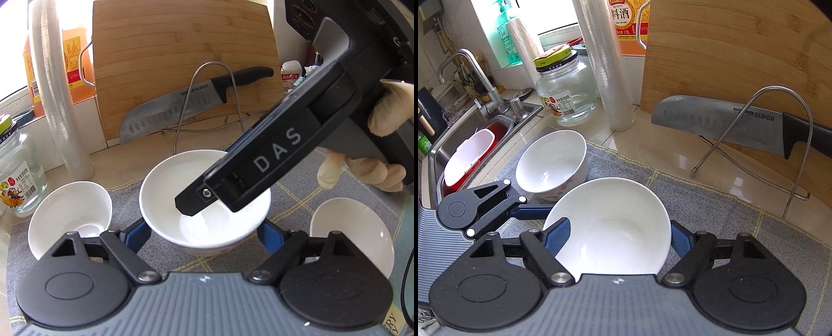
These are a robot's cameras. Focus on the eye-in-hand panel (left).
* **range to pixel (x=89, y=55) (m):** 0.242
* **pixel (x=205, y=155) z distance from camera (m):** 0.203
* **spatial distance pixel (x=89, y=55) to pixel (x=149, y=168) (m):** 0.233
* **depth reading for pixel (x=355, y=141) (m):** 0.086
